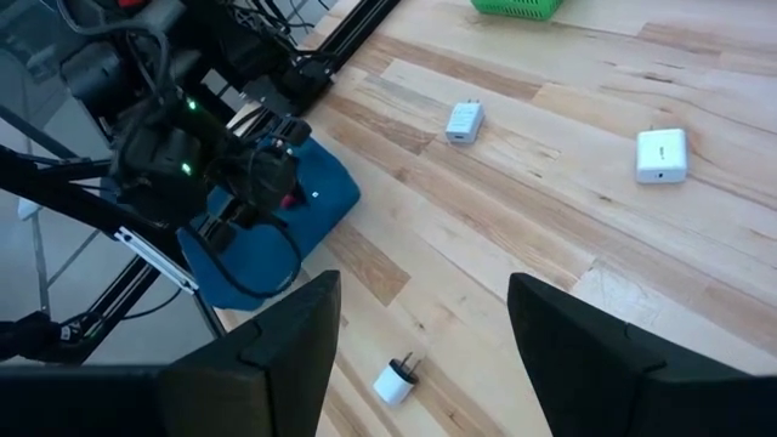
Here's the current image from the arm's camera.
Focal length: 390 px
Query: Would turning the camera left reduce the error in centring the small white plug-like cube located at (662, 145)?
1. yes
2. no
Result: 2
Query: From the camera's view, the white plug-in charger cube located at (465, 120) is not on which side of the small white plug-like cube located at (662, 145): right or left?
1. left
2. right
Result: 2
